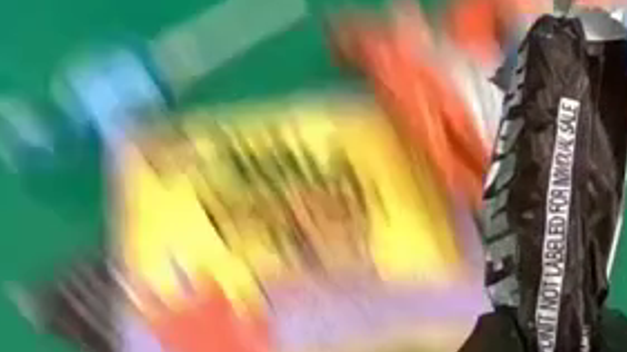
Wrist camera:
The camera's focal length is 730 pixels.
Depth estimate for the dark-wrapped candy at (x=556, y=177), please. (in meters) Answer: ~0.096 meters.
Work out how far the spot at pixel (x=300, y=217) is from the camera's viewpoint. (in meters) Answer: ~0.161 meters.
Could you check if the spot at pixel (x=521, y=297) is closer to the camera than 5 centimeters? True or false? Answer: False.
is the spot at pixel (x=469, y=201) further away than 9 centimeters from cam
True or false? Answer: True.
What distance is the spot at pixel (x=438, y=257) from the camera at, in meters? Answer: ~0.150 meters.
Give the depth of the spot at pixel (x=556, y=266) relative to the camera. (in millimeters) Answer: ~92 millimeters.
